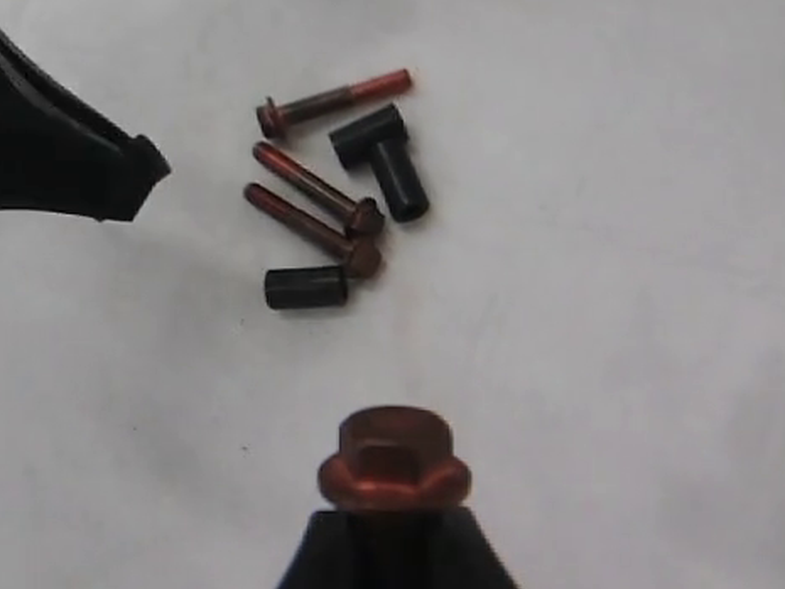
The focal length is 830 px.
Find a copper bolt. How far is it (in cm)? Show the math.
Position in the image: (277, 120)
Endpoints: (258, 122), (408, 89)
Span in the image = sqrt((408 - 258)^2 + (122 - 89)^2) = 154 px
True span ≈ 7.2 cm
Distance from the camera = focal length * true span / span in the image = 830 * 7.2 / 154 = 38.8 cm
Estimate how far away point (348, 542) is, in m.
0.104
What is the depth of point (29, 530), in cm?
36.0
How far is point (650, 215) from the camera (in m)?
0.356
